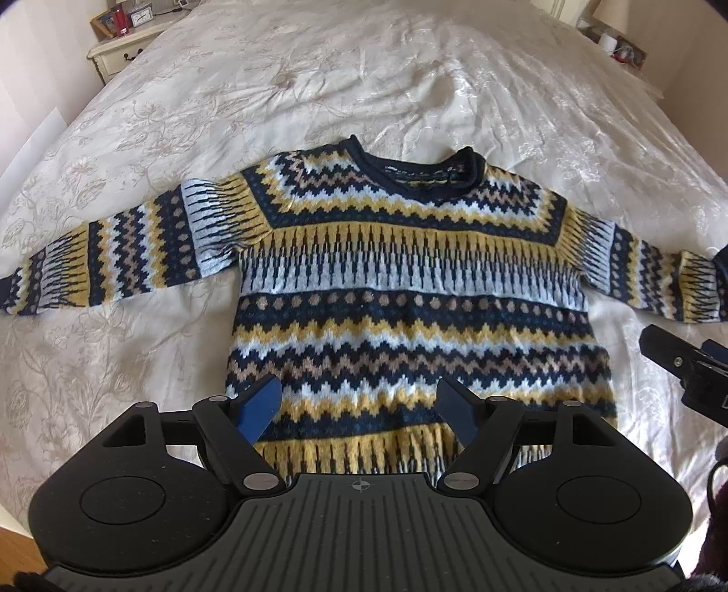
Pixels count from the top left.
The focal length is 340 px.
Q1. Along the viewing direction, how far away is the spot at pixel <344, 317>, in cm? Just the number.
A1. 30.2

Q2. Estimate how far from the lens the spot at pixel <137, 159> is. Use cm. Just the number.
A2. 37.6

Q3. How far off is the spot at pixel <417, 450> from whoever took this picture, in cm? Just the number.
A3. 25.4

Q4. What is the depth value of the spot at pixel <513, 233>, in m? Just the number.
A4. 0.366

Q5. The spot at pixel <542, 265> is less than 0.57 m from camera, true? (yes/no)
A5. Yes

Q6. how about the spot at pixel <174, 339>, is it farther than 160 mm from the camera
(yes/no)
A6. Yes

